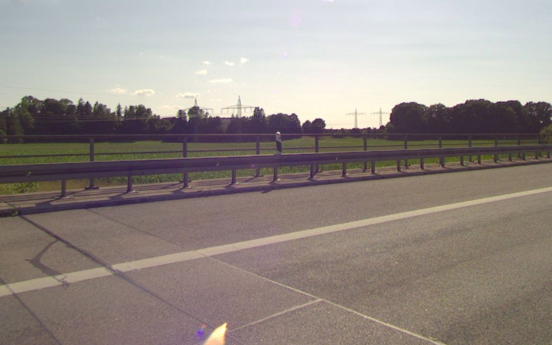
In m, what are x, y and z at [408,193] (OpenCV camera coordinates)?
(2.90, 0.43, 11.18)

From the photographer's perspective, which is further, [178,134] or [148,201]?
[178,134]

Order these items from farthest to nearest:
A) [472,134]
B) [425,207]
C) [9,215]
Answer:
[472,134]
[425,207]
[9,215]

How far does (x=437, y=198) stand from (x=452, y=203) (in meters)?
0.62

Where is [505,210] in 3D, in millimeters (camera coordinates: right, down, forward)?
(4084, 635, 9151)

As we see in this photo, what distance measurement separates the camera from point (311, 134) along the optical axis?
14921 mm

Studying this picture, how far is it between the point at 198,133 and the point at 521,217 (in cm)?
724

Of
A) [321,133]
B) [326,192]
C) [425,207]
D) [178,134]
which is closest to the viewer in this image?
[425,207]

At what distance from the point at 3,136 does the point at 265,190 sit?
17.7 ft

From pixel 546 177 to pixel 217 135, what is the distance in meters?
10.1

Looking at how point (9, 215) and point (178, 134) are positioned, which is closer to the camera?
point (9, 215)

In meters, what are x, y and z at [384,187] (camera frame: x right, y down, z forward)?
(2.58, 0.33, 12.07)

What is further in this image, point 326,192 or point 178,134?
point 178,134

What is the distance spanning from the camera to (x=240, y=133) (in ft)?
43.0

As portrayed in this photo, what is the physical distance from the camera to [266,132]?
44.5 ft

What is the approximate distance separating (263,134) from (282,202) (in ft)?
14.2

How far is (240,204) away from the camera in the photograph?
31.0ft

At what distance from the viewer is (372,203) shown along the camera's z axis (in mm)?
9719

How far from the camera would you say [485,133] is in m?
21.8

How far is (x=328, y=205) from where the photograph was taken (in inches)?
368

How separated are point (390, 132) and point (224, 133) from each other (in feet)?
23.1

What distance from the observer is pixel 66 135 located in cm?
1018

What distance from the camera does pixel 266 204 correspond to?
30.7 feet
